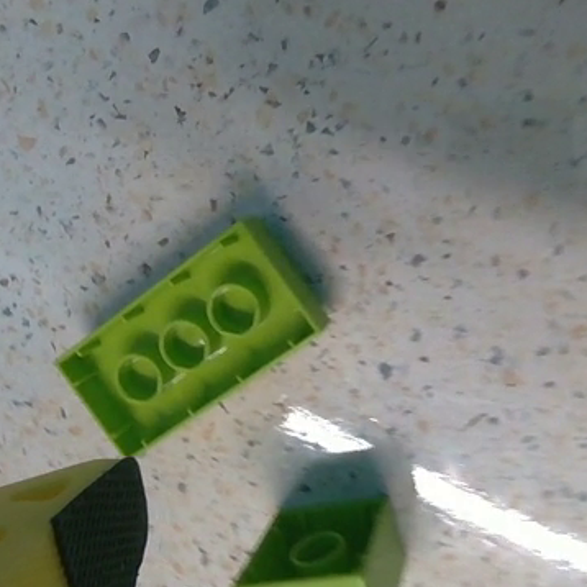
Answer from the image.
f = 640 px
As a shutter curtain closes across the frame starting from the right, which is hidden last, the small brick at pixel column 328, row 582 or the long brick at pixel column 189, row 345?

The long brick.

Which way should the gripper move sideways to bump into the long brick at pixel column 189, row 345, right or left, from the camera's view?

Left.

